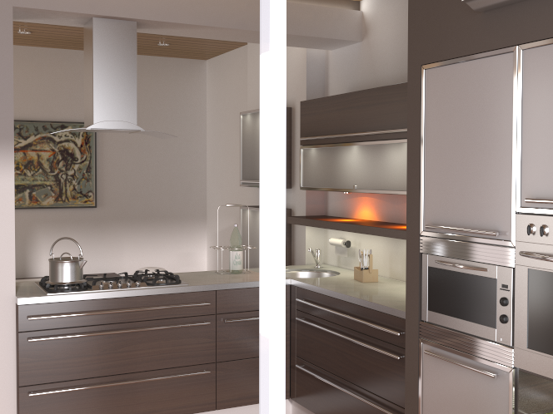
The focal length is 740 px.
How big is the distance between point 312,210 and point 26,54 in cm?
322

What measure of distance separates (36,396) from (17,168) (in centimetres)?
325

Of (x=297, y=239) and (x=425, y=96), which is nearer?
(x=425, y=96)

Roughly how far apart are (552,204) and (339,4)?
2.62 m

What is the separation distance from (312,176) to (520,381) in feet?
7.60

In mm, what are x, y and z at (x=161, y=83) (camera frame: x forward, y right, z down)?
(7275, -1129, -1213)

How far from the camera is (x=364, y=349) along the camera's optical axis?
12.6 ft

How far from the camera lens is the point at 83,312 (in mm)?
4052

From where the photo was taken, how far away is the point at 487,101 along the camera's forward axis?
2.90 m

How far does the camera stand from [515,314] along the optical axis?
109 inches

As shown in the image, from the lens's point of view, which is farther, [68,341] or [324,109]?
[324,109]

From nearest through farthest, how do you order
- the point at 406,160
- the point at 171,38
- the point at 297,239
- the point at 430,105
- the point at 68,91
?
1. the point at 430,105
2. the point at 406,160
3. the point at 297,239
4. the point at 171,38
5. the point at 68,91

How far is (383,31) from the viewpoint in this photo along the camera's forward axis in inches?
181

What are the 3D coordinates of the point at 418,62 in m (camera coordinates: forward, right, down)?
(3.30, 0.64, -0.65)

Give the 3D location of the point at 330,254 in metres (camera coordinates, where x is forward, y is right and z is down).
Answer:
(5.26, 0.38, 0.34)

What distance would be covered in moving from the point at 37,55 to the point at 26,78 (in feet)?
0.77

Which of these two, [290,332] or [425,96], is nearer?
[425,96]

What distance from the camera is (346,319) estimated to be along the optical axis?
3983 mm

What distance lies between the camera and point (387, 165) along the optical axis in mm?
4046

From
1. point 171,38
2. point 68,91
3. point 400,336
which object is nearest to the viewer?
point 400,336

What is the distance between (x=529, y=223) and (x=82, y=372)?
2.55 meters

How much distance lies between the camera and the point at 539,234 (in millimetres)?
2653

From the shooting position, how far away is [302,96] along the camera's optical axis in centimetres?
528
